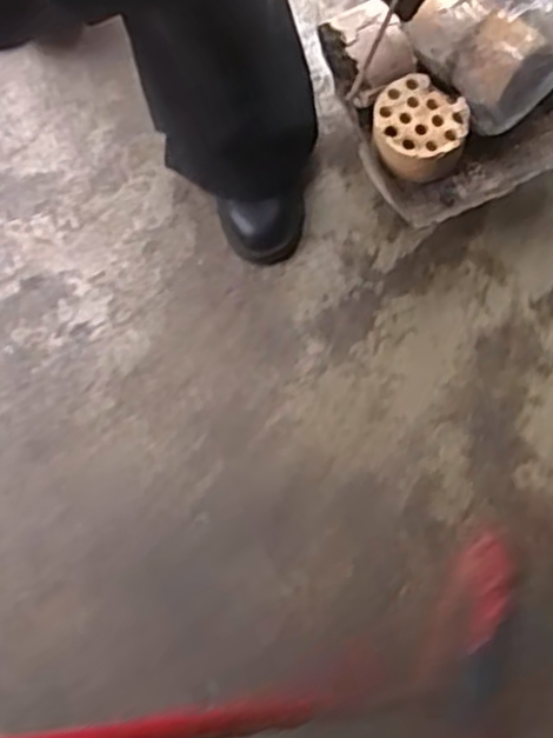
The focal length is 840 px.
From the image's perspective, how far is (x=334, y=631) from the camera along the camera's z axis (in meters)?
1.037

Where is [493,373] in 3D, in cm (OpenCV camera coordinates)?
(27.6, 0.4, 106.6)

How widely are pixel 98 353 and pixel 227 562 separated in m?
0.302

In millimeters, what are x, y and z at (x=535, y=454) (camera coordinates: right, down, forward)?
(322, 103, 1052)

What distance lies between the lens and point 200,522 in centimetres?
109.1

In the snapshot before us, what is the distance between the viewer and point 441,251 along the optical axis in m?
1.087

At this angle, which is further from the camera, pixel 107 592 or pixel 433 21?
pixel 107 592

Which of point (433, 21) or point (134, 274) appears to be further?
point (134, 274)

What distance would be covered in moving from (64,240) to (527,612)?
2.433 feet

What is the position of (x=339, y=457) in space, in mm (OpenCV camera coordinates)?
(82, 101, 1083)

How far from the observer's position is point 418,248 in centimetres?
110.9

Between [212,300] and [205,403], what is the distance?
12.9 cm

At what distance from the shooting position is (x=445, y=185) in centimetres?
97.0

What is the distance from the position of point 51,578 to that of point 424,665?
0.434m

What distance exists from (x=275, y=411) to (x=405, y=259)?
25.6 centimetres

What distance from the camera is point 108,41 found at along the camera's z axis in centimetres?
118.0

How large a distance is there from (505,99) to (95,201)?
1.854ft

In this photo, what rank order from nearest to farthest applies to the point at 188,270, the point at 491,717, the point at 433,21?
the point at 433,21 < the point at 491,717 < the point at 188,270

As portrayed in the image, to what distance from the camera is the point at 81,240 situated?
1159 millimetres

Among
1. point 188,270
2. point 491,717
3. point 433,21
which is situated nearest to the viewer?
point 433,21

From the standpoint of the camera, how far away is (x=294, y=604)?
1.054 metres

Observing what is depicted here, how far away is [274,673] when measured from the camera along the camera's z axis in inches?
40.63
